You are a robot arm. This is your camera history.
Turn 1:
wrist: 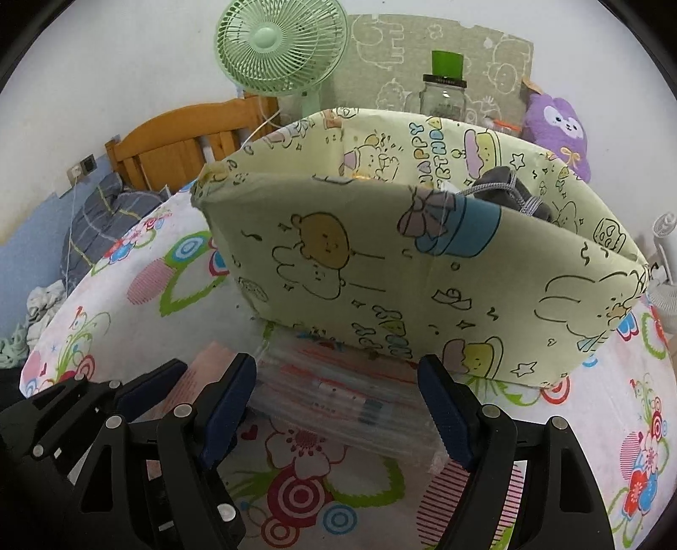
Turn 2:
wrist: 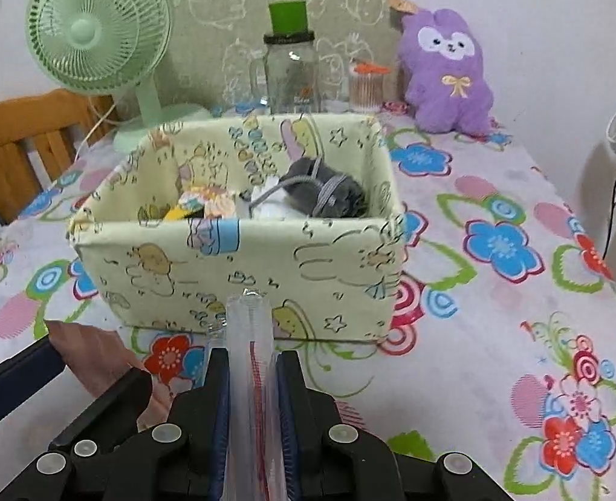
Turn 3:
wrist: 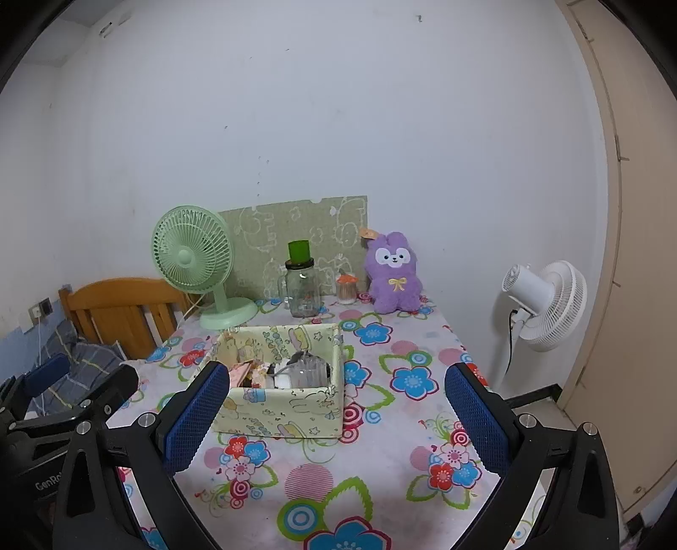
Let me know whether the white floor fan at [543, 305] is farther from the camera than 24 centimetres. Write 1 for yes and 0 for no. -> 1
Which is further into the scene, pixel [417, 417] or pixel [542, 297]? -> pixel [542, 297]
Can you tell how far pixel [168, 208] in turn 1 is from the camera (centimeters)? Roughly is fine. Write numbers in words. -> thirty centimetres
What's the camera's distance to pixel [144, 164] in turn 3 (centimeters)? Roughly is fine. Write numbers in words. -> sixty-two centimetres
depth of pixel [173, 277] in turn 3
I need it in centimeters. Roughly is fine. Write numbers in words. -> fifty-four centimetres
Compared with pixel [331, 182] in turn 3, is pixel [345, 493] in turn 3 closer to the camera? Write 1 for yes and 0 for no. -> 1
